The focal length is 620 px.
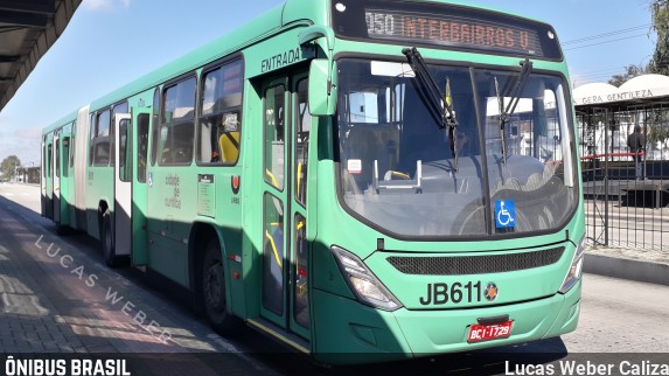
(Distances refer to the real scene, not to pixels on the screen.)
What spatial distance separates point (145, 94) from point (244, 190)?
4255mm

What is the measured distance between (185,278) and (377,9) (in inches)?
162

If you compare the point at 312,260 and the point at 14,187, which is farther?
the point at 14,187

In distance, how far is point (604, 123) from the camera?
1179 centimetres

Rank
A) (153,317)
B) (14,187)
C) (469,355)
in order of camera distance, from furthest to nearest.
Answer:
(14,187) > (153,317) > (469,355)

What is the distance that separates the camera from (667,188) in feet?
53.2

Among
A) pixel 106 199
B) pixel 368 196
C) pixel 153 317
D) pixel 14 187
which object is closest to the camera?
pixel 368 196

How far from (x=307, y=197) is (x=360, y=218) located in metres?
0.49

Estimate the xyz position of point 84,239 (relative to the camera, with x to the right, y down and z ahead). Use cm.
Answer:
(-634, 132, 1557)

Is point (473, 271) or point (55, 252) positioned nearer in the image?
point (473, 271)

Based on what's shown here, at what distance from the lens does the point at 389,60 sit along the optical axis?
4.65 metres

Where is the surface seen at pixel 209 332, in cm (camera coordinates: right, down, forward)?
(-138, 159, 680)

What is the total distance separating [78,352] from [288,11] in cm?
377

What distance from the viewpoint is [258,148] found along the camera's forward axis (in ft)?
18.5

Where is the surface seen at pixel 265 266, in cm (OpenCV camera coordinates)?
(-63, 71, 560)

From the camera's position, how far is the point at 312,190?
4.60m

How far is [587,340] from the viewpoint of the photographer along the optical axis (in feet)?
20.8

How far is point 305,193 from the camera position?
4.85 meters

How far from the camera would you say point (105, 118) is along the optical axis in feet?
38.1

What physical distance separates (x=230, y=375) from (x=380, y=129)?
250 centimetres

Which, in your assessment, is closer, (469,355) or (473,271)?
(473,271)

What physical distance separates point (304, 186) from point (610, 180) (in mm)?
11186

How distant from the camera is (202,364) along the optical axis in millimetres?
5629
